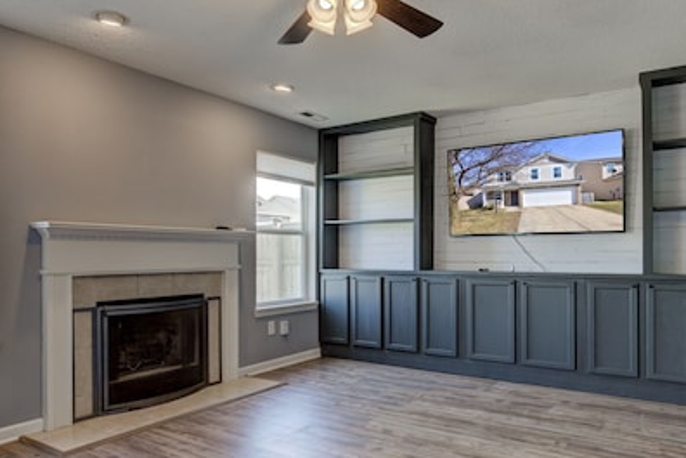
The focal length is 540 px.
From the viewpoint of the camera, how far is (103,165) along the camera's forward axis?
3.81 metres

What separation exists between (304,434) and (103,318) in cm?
158

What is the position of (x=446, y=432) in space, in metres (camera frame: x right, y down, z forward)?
(0.64, 1.28, 3.41)

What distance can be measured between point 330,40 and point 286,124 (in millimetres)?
2064

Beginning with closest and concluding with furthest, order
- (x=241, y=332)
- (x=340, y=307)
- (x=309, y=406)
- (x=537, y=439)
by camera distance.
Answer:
(x=537, y=439)
(x=309, y=406)
(x=241, y=332)
(x=340, y=307)

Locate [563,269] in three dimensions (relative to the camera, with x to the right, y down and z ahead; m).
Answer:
(1.97, 0.37, 4.91)

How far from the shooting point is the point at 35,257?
133 inches

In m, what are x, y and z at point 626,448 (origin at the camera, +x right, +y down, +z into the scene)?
(1.64, 1.27, 3.17)

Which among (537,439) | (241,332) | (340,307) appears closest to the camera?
(537,439)

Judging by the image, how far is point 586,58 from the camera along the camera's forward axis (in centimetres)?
390

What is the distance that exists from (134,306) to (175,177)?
1.09m

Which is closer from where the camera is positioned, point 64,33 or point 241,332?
point 64,33

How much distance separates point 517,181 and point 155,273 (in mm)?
3285

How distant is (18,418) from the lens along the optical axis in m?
3.25

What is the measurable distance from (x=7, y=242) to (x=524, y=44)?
3.48 meters

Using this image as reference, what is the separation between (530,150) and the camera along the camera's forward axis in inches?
198

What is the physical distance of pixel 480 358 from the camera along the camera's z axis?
4936 mm

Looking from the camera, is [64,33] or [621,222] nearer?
[64,33]

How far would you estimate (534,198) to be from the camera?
4.99m

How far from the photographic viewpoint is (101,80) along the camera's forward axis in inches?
151

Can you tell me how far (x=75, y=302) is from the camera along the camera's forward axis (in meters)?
3.55

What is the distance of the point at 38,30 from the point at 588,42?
3480mm

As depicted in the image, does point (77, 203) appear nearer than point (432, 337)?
Yes
